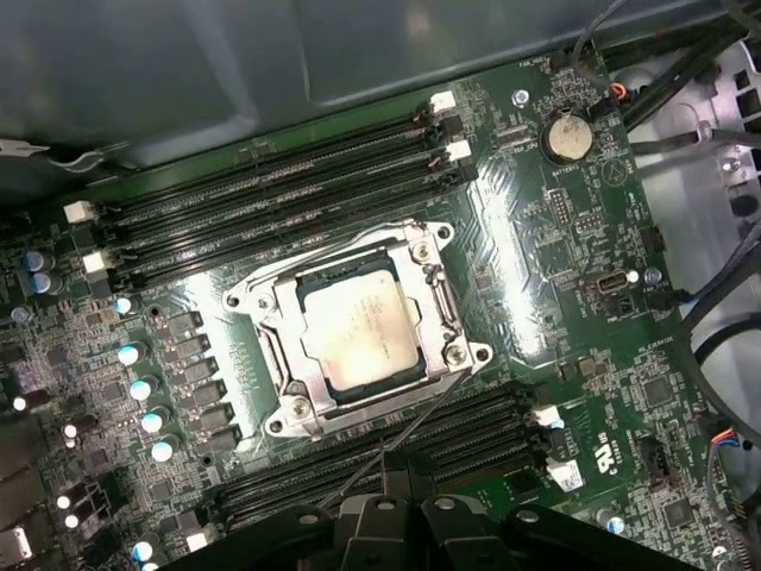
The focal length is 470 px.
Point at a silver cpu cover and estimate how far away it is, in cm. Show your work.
Position in the image: (363, 339)
Edge pixels: (266, 359), (452, 297)
Size in pixels = sqrt((452 - 266)**2 + (359 - 297)**2) = 196 px
Real size ~ 8.2 cm
Distance from the camera = focal length * real size / size in pixels = 470 * 8.2 / 196 = 19.7 cm
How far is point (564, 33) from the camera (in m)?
0.202
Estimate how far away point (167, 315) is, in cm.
19.5
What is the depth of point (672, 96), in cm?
22.4
